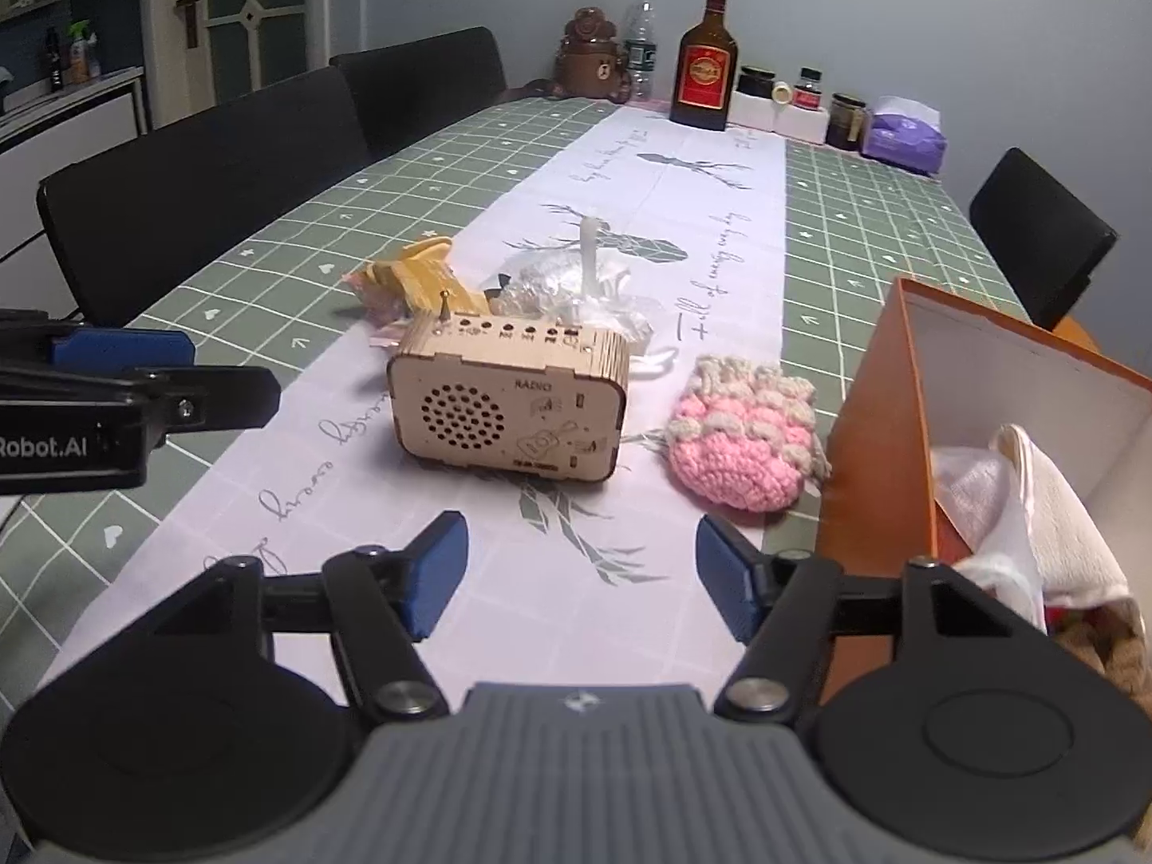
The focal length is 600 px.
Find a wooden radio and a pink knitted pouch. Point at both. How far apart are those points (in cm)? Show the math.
Wooden radio: at (510, 393), depth ≈ 27.6 cm
Pink knitted pouch: at (745, 447), depth ≈ 29.6 cm
Gap across the image ≈ 11.9 cm
Depth gap = 29.6 − 27.6 = 2.0 cm
Distance = √(gap across the image² + depth gap²) = √(11.9² + 2.0²) = 12.1 cm
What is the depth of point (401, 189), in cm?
60.3
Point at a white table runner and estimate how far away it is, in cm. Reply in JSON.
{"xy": [581, 588], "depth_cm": 26.2}
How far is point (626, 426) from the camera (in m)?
0.349
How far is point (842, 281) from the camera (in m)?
0.528
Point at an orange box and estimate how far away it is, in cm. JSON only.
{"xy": [949, 368], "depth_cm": 30.0}
